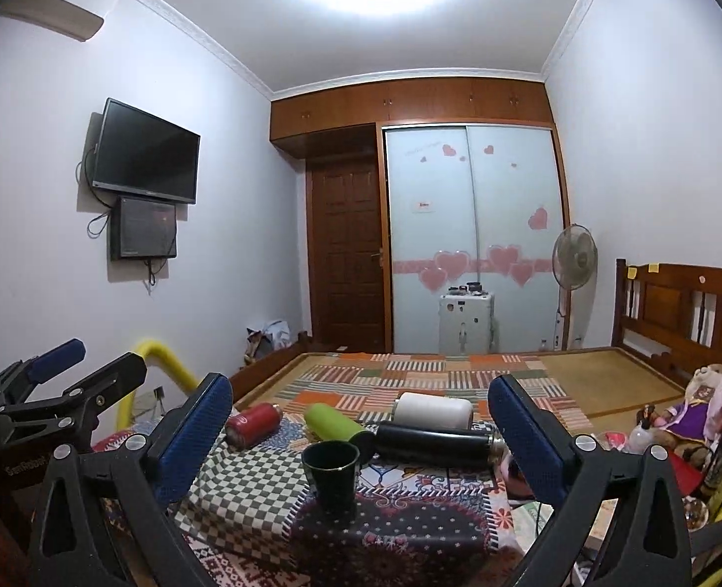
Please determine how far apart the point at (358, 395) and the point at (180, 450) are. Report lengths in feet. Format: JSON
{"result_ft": 3.7}
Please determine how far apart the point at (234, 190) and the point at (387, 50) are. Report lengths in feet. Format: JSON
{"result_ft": 5.2}
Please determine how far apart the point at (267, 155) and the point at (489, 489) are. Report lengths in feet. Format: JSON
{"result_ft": 9.1}
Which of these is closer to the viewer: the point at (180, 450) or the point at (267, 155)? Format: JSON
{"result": "point at (180, 450)"}
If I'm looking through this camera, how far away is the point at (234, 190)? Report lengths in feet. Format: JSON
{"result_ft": 6.6}
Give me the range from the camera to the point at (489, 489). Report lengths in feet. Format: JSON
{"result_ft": 1.1}
